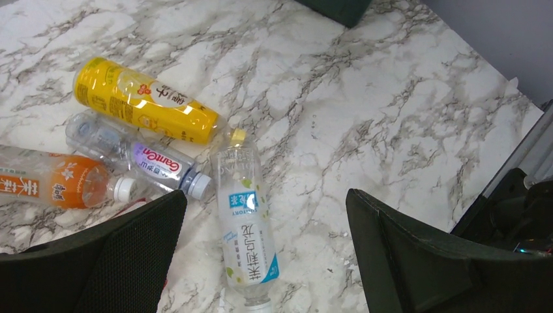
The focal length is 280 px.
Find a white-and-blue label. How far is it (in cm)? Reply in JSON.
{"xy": [244, 228], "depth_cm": 32.2}
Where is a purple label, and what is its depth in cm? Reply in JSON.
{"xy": [140, 157], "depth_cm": 33.4}
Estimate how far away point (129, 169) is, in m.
0.339
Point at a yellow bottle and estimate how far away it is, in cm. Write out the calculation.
Pixel: (143, 100)
Edge pixels: (139, 127), (158, 81)
Apparent size = sqrt((158 - 139)^2 + (127 - 81)^2) = 50 px
True size: about 6.3 cm
Distance = focal length * true size / apparent size = 280 * 6.3 / 50 = 35.3 cm
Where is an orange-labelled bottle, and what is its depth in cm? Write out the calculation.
Pixel: (55, 183)
Edge pixels: (63, 208), (70, 154)
Apparent size = sqrt((70 - 63)^2 + (208 - 154)^2) = 54 px
True size: about 6.1 cm
Distance = focal length * true size / apparent size = 280 * 6.1 / 54 = 31.6 cm
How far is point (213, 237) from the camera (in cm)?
37.3
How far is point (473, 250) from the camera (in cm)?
7.1
